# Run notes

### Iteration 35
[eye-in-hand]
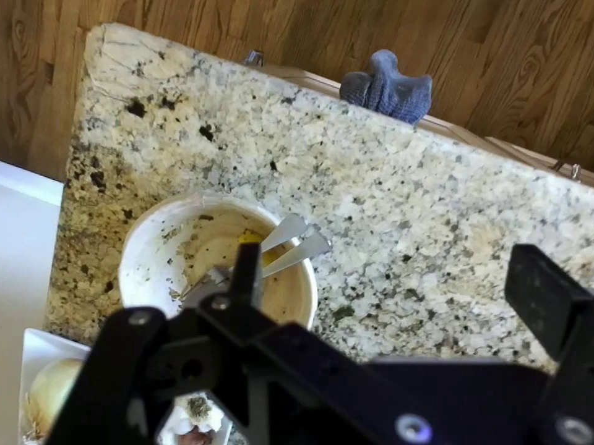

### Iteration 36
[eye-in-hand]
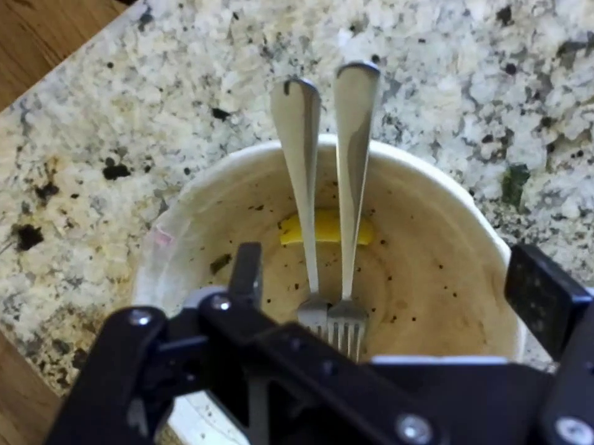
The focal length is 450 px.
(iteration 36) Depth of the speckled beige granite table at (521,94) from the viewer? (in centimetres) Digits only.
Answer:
25.7
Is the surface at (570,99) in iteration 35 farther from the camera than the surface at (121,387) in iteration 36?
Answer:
yes

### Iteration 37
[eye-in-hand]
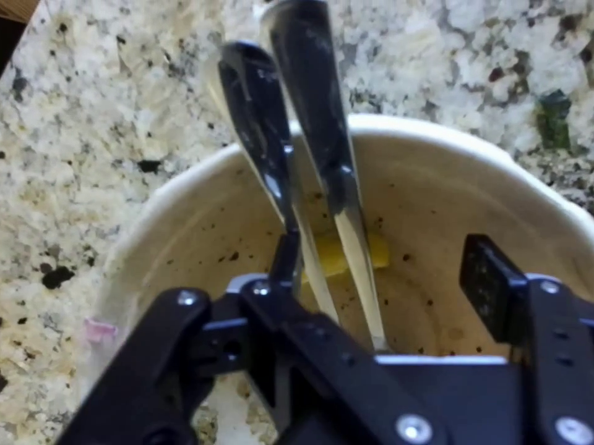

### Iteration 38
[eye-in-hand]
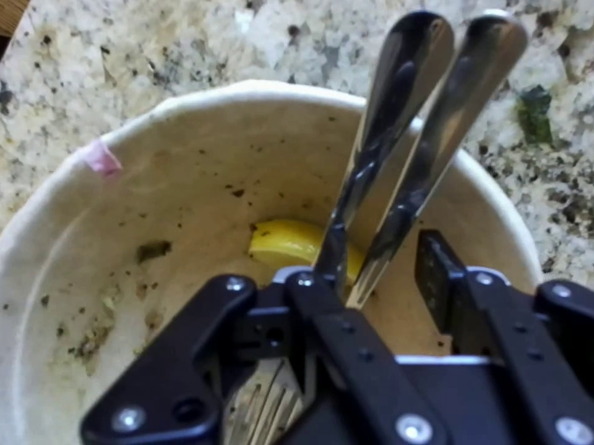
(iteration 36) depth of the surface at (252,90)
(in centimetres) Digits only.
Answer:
26.9
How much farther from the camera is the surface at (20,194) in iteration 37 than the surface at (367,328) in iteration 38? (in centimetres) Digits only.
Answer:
12.4

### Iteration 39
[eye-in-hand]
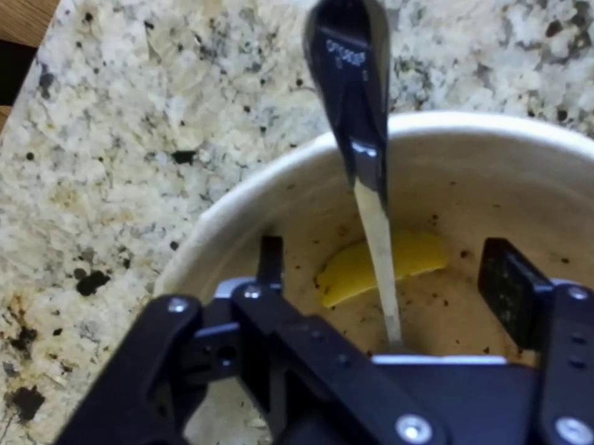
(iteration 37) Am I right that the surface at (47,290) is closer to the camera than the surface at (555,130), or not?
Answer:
no
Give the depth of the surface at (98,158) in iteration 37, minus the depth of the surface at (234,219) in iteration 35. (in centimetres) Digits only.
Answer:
-26.7
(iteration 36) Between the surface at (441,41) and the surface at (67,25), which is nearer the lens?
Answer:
surface at (441,41)
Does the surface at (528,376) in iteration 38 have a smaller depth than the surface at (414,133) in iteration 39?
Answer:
yes
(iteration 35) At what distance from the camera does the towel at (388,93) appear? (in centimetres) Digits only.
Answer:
53.7
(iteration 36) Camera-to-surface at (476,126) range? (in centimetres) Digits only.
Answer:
26.4
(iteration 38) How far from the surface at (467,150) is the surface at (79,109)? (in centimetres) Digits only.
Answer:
17.7
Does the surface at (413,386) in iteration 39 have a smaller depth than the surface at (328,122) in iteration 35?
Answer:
yes
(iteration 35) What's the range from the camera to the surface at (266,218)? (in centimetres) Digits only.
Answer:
42.1
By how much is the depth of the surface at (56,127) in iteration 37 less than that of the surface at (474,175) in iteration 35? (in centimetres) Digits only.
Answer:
22.6
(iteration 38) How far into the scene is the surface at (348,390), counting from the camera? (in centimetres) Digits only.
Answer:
8.2
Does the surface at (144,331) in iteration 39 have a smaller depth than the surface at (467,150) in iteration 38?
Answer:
yes
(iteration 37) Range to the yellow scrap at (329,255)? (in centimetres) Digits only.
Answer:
18.4
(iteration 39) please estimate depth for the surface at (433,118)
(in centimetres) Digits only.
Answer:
12.7
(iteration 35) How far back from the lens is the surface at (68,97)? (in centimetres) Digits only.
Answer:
149.7
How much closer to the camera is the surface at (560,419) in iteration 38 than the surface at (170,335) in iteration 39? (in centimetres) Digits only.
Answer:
3.0
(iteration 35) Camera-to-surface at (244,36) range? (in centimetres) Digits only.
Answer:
133.4
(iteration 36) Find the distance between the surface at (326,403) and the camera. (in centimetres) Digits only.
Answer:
7.7
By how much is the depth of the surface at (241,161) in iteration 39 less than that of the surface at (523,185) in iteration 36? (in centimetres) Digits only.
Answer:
7.1
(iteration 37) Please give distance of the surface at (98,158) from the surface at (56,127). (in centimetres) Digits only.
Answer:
2.3
